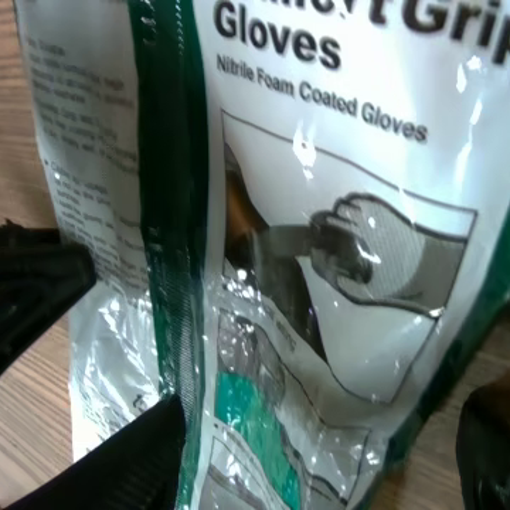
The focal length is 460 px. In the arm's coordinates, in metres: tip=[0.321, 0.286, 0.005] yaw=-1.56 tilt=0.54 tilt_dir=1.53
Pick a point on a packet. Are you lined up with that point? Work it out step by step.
Packet: pixel (315, 155)
Going straight down, the gripper lands at: (328, 413)
Error right in the picture ≈ -0.001 m
Error up in the picture ≈ 0.055 m
Picture right, in the arm's axes = (cos(yaw), sin(yaw)) = (cos(-1.56), sin(-1.56)) = (0.011, -1.000)
Picture up, in the arm's axes = (-sin(yaw), cos(yaw)) = (1.000, 0.011)
Move = error right * picture right + error up * picture up = -0.001 * (0.011, -1.000) + 0.055 * (1.000, 0.011) = (0.055, 0.002) m
Target = tip + move = (0.321, 0.286) + (0.055, 0.002) = (0.376, 0.288) m
Length of the move = sqrt(0.055^2 + 0.002^2) = 0.055 m
Lined up (within 0.02 m)? 0.055 >= 0.02, so no
